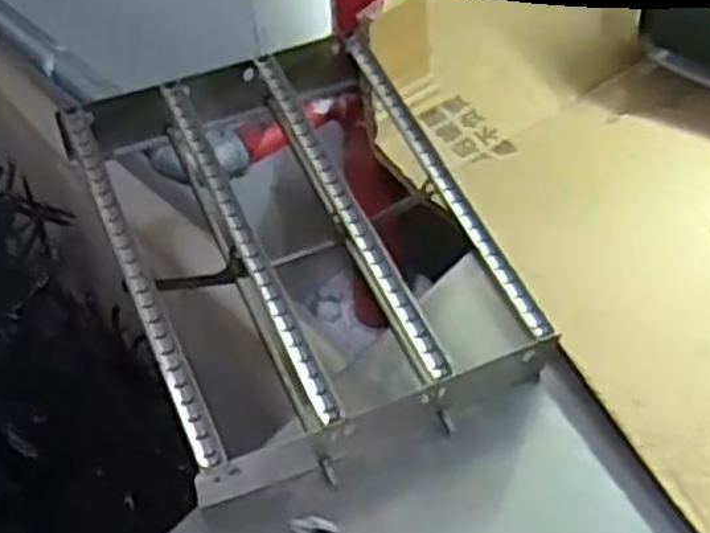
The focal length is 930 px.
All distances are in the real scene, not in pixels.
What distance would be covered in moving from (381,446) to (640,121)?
1.287 ft

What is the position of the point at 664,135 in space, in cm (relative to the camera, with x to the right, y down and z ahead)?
(26.5, -11.2, 80.2)

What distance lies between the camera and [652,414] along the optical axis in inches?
23.75

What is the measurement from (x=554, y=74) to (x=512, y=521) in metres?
0.438

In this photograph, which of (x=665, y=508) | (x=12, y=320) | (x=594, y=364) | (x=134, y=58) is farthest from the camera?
(x=134, y=58)

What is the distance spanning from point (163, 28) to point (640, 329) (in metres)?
0.651

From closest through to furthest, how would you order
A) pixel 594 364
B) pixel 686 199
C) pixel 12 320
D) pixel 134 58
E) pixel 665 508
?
pixel 665 508, pixel 594 364, pixel 686 199, pixel 12 320, pixel 134 58

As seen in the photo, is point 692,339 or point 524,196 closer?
point 692,339

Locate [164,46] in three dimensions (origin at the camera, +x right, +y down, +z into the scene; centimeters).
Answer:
(-21.6, -24.9, 105.5)

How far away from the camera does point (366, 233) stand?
0.637 meters

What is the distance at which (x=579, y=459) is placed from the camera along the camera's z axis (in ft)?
1.964

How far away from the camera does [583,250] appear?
2.347 ft

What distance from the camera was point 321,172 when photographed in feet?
2.165

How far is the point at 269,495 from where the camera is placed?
59.5cm

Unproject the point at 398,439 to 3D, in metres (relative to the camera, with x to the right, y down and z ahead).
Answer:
(0.029, 0.115, 0.619)

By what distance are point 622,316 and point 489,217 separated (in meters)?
0.139

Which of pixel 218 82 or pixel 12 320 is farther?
pixel 12 320

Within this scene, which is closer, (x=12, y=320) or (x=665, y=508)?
(x=665, y=508)

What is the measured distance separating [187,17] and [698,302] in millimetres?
635

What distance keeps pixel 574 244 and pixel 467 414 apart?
0.587 ft

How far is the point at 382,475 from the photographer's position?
613 mm

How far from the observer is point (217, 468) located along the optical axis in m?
0.543

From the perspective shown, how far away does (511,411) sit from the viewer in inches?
24.58
